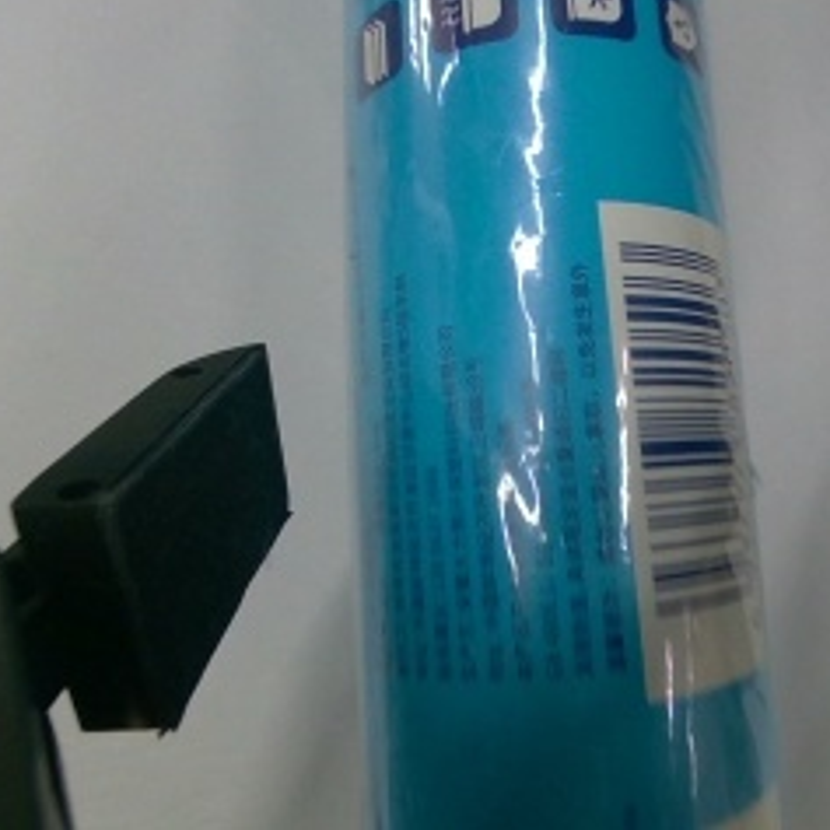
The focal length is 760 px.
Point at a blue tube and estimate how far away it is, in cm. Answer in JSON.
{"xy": [569, 698], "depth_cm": 8.7}
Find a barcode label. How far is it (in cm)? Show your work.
Position in the image: (663, 243)
Opposite edges: (660, 209), (707, 687)
Size in pixels = √((707 − 660)² + (687 − 209)²) = 480 px
Physical size ≈ 5.9 cm
Distance = focal length × physical size / size in pixels = 760 × 5.9 / 480 = 9.3 cm
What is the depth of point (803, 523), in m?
0.149
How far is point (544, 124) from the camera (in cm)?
9.4
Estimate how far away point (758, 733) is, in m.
0.096
